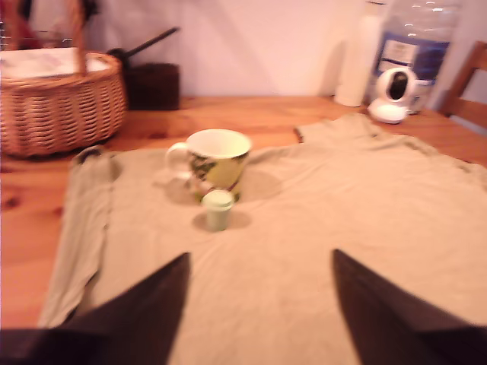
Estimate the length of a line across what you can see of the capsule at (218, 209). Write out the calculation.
Actual span ≈ 5.0 cm
Edge pixels: (218, 189), (218, 230)
Apparent span = 230 − 189 = 41 px
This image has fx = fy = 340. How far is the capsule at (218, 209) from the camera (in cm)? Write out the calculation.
Depth = focal length × actual span ÷ apparent span = 340 × 5.0 ÷ 41 = 41.5 cm
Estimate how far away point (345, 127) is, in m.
0.72
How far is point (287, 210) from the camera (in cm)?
46.6
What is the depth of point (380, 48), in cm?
81.9
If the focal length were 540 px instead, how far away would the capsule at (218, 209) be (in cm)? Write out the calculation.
Depth = focal length × actual span ÷ apparent span = 540 × 5.0 ÷ 41 = 65.9 cm
